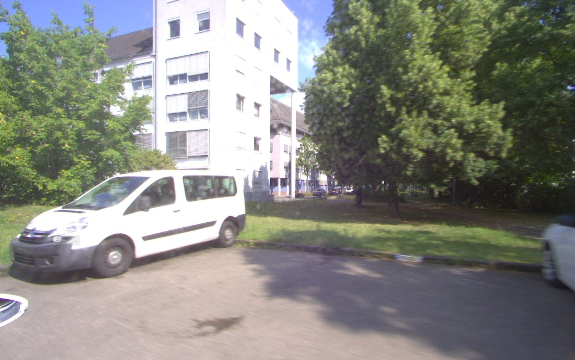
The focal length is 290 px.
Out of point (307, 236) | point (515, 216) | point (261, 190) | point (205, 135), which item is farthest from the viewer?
point (261, 190)

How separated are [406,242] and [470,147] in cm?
460

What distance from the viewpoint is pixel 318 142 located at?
12967 millimetres

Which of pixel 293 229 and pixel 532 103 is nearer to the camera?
pixel 293 229

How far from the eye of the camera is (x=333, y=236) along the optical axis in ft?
25.6

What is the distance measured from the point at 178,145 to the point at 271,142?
2816 cm

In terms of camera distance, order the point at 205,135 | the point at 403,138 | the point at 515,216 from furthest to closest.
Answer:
the point at 205,135, the point at 515,216, the point at 403,138

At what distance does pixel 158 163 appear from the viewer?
21184mm

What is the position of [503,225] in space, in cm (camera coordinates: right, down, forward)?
(886, 157, 1208)

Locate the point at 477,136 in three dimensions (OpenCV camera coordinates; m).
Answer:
(6.30, -1.56, 9.76)

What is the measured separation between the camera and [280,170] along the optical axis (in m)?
52.6

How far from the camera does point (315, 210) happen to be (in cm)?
1948

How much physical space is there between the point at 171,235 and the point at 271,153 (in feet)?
152

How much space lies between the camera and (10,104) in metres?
10.6

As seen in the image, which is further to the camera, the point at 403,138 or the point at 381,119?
the point at 381,119

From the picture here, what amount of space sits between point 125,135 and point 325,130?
28.9 ft

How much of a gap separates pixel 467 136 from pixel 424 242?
4475 mm

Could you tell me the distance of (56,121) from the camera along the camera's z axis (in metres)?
10.8

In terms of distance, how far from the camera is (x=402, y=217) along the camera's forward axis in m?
15.4

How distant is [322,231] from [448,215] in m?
10.5

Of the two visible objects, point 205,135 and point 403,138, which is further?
point 205,135

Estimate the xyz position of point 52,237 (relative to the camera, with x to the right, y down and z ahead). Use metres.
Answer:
(-3.89, 0.82, 4.86)

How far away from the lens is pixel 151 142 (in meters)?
26.4
